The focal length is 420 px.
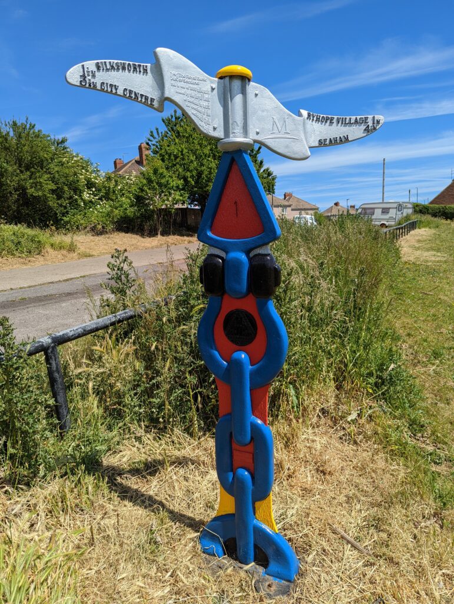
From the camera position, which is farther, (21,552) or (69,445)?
(69,445)

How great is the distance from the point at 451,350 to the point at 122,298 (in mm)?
3878

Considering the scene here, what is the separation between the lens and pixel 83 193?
2009 centimetres

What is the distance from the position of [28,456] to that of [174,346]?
1171mm

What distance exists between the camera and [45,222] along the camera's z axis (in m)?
18.2

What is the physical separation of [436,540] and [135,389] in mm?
2119

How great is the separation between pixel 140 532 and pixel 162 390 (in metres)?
0.97

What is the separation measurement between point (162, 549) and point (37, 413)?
104cm

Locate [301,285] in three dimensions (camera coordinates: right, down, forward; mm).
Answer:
(669, -146, 3828)

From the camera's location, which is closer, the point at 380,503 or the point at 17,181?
the point at 380,503

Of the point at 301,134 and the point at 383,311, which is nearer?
the point at 301,134

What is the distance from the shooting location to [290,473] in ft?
9.02

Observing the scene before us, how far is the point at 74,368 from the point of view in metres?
3.25

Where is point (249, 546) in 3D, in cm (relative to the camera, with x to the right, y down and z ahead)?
(11, 120, 209)

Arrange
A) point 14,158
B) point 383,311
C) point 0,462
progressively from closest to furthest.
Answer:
point 0,462 → point 383,311 → point 14,158

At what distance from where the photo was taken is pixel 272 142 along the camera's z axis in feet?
6.53

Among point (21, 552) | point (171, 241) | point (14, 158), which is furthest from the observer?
point (171, 241)

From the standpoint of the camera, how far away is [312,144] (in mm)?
2088

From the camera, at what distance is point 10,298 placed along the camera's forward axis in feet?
25.9

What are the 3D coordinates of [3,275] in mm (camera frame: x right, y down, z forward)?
(-5697, -684, 10836)

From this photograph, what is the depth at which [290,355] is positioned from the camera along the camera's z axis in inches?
128

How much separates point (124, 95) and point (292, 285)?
6.85 ft

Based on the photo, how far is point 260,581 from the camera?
80.5 inches
